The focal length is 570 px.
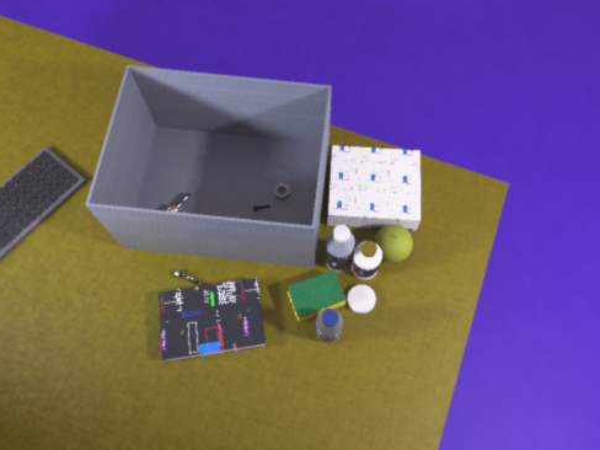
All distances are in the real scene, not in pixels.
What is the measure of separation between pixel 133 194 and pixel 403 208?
1.864 feet

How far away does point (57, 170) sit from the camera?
1276mm

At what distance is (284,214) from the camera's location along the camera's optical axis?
1.241 metres

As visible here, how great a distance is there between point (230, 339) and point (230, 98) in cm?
48.4

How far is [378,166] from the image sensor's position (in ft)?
3.989

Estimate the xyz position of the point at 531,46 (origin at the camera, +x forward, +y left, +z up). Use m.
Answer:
(2.376, -0.988, 0.763)

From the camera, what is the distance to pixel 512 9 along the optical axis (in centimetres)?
245.3

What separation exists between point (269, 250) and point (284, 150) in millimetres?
280

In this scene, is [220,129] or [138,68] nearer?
[138,68]

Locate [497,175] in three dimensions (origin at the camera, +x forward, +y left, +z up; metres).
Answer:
(2.149, -0.754, 0.190)

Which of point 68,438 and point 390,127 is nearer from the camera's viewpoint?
point 68,438

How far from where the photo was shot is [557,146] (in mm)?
2190

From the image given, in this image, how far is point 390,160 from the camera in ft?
4.006

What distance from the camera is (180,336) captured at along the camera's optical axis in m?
1.123

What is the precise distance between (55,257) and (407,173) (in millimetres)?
752

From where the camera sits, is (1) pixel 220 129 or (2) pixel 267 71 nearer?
(1) pixel 220 129

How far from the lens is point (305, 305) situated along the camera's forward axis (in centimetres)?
112.6
